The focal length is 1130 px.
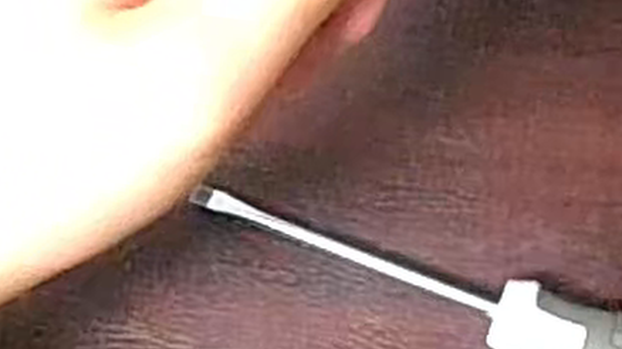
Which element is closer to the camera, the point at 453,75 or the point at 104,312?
the point at 104,312

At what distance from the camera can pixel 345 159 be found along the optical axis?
0.368 metres

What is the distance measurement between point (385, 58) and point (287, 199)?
0.062 metres

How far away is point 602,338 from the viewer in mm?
324

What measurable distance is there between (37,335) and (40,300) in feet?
0.035

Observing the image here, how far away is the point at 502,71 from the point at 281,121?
0.256 ft

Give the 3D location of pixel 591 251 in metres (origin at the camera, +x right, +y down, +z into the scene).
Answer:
(0.091, 0.025, 0.359)

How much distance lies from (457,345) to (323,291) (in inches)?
1.77

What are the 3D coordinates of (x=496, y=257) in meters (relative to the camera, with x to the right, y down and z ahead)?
(0.059, 0.026, 0.357)

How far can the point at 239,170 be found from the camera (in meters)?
0.360

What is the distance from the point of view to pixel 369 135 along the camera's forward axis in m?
0.372

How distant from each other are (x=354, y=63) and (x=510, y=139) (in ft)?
0.193

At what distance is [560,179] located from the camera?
1.210 ft

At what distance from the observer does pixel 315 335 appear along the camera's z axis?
1.141ft

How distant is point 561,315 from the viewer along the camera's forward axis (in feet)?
1.075

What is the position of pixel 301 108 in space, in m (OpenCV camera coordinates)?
(-0.003, -0.022, 0.373)

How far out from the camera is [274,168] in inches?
14.30

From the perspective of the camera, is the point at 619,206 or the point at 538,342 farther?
the point at 619,206

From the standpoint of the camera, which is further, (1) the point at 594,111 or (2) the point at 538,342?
(1) the point at 594,111

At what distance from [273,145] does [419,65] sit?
0.059 meters

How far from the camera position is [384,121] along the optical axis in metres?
0.375
